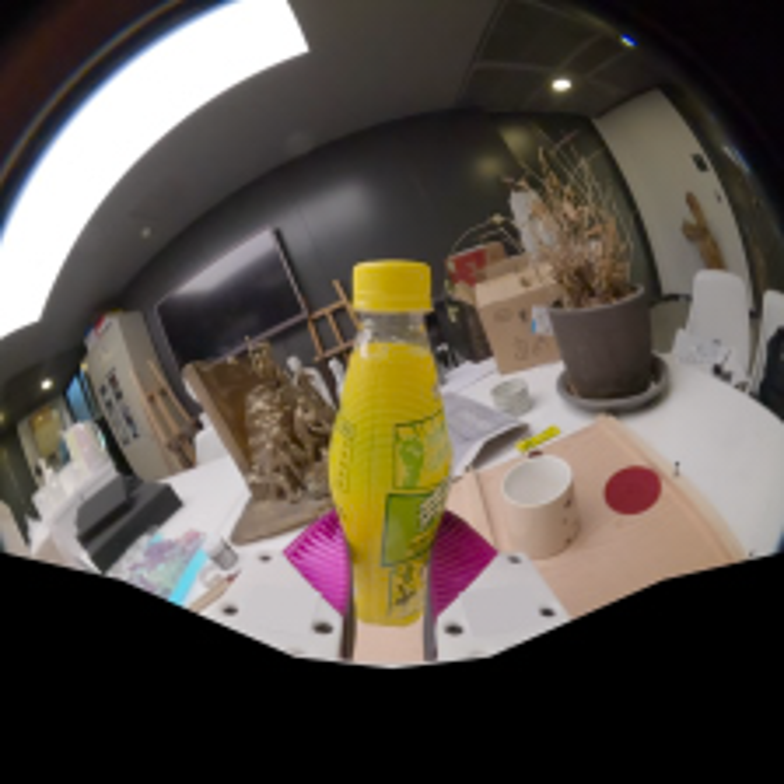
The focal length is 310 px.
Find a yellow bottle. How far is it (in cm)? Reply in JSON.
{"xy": [390, 449], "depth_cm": 10.0}
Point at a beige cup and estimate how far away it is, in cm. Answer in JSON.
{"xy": [544, 519], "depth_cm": 27.0}
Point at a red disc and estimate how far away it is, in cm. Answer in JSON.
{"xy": [631, 491], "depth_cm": 29.4}
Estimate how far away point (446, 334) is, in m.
2.213
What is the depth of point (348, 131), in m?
1.932
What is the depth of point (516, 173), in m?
2.178
